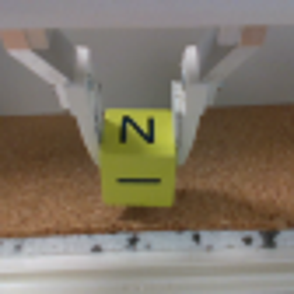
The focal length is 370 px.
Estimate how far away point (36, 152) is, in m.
0.299
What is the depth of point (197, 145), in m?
0.306
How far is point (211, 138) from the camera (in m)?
0.324
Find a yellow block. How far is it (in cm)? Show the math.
Pixel: (138, 148)
Endpoints: (103, 157), (173, 157)
Span in the image = 173 - 103 = 70 px
Physical span: about 3.2 cm
Depth = focal length * physical span / span in the image = 370 * 3.2 / 70 = 16.9 cm
